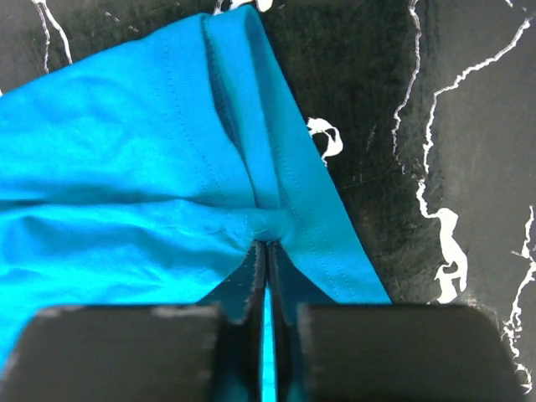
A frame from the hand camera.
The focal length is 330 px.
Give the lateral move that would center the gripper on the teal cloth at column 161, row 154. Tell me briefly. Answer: Looks like 43 millimetres left.
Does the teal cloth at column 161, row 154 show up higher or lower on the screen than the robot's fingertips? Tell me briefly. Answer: The teal cloth at column 161, row 154 is higher in the 2D image.
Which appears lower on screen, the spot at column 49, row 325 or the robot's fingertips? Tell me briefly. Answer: The spot at column 49, row 325 is lower in the shot.
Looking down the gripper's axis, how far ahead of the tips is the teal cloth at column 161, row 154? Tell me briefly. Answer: 19 millimetres ahead.
